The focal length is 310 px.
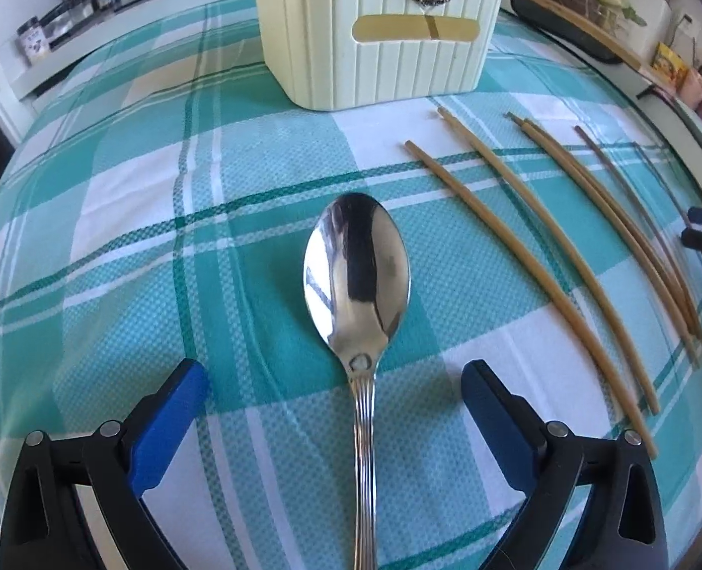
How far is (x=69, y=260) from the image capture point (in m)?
0.124

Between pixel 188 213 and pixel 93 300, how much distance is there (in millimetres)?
68

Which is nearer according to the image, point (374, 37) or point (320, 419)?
point (320, 419)

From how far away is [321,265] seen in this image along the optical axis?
0.115 meters

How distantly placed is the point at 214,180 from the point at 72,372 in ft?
0.415

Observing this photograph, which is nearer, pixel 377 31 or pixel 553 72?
pixel 377 31

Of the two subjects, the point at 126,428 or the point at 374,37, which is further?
the point at 374,37

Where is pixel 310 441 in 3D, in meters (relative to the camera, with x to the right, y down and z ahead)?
(-0.014, 0.056, 0.101)

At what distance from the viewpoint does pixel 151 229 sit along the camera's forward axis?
0.441 ft

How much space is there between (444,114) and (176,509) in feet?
0.847

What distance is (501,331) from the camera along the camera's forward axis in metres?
0.122

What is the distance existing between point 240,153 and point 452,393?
163 mm

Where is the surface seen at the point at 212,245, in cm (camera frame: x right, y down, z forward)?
(-6.4, -1.8, 13.2)

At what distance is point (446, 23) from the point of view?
137 millimetres

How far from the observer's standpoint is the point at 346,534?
0.281 feet

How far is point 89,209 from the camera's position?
14.0 cm

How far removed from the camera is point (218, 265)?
12.8cm
